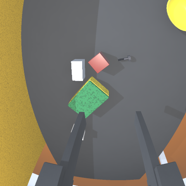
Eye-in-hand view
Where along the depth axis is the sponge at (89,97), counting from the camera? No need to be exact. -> around 28 centimeters
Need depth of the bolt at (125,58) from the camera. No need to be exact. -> around 25 centimeters
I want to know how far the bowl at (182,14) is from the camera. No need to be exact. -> around 17 centimeters
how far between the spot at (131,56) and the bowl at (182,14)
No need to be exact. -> around 19 centimeters
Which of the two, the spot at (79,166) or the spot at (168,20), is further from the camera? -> the spot at (79,166)
